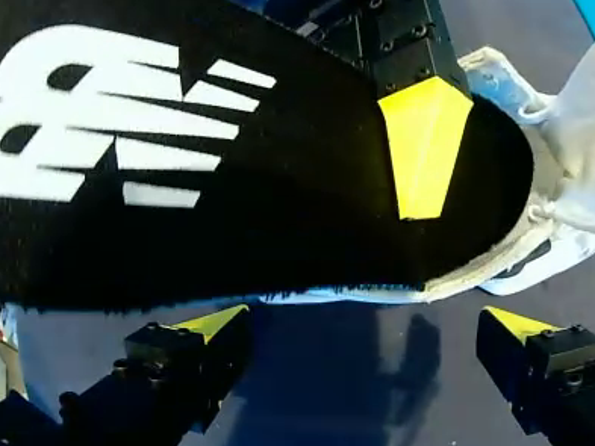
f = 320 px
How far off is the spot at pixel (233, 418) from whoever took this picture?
The camera is 18.6 centimeters from the spot at pixel (233, 418).
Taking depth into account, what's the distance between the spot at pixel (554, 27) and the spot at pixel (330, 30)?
Around 32.6 centimeters, point to point.
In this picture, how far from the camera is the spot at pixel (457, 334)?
18.1 centimeters, roughly.
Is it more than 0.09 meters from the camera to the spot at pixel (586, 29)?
Yes.
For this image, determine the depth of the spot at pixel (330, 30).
10.7 centimeters.
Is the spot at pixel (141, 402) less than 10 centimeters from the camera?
Yes.
